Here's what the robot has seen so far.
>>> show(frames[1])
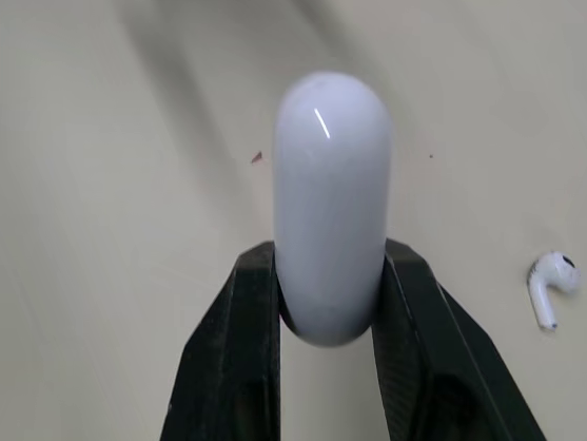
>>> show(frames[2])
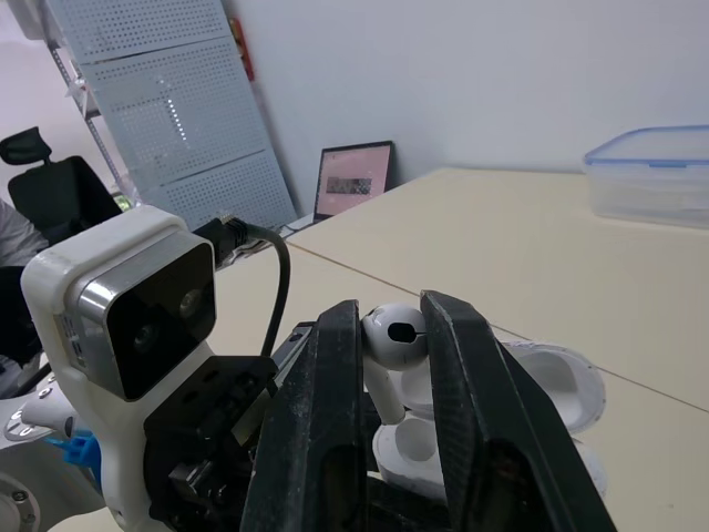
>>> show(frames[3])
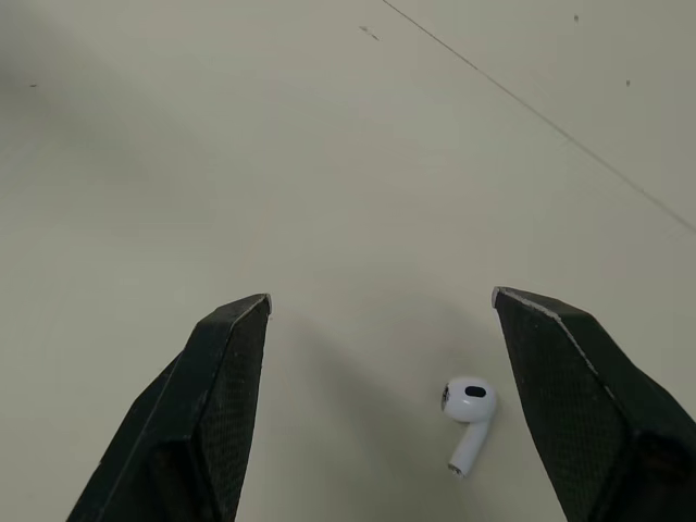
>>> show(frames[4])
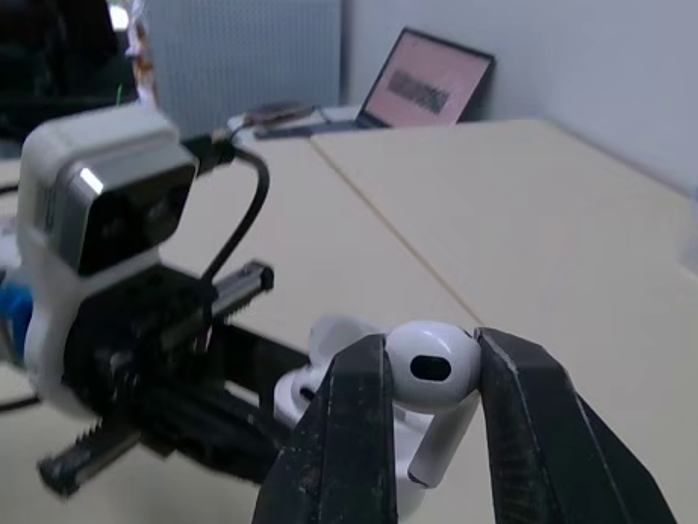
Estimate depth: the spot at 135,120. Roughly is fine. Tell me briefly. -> The spot at 135,120 sits about 7 in away.
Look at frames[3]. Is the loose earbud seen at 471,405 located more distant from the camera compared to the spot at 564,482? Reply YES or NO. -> YES
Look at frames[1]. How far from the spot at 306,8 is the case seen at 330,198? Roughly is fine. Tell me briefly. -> They're about 7 in apart.
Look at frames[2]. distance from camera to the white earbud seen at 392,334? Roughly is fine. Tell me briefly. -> That's 4 in.
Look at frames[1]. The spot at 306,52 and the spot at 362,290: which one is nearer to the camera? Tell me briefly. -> I'd say the spot at 362,290.
